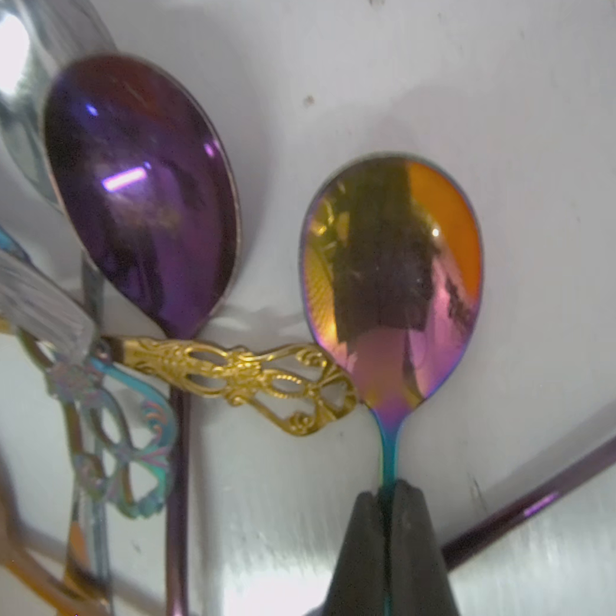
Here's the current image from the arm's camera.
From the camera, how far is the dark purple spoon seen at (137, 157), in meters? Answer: roughly 0.079 meters
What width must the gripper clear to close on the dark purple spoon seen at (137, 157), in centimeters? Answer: roughly 3.4 centimeters
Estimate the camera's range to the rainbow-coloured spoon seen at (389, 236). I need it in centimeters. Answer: roughly 8.1 centimeters
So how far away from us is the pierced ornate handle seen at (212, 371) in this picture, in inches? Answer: roughly 3.7 inches
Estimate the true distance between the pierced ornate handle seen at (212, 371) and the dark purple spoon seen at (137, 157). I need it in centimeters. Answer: roughly 4.7 centimeters
